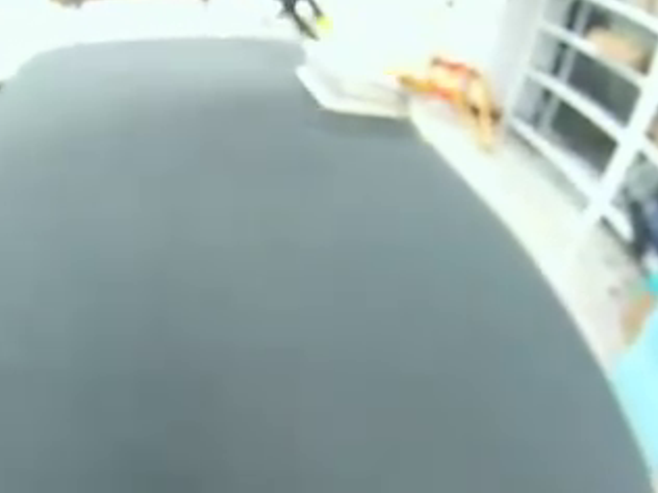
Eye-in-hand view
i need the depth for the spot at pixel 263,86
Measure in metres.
About 0.709 metres from the camera.
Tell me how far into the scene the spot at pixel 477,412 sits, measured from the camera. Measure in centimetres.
Looks like 29.6 centimetres.
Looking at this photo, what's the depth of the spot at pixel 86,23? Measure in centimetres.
Close to 216.3 centimetres.
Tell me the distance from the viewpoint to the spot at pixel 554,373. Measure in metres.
0.351 metres or so.
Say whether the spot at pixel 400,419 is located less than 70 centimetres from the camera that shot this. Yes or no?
Yes.
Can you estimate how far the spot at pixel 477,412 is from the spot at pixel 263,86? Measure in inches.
It comes to 23.7 inches.
